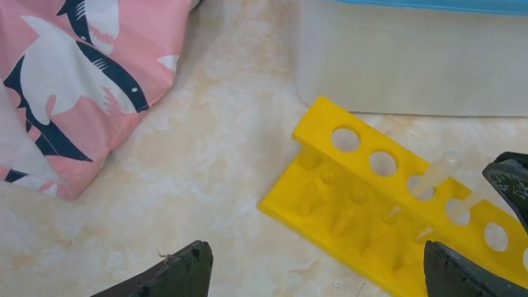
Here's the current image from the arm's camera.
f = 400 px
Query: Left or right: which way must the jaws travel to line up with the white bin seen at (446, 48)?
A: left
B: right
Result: B
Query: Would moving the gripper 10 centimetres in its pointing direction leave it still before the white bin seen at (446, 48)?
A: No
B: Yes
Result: B
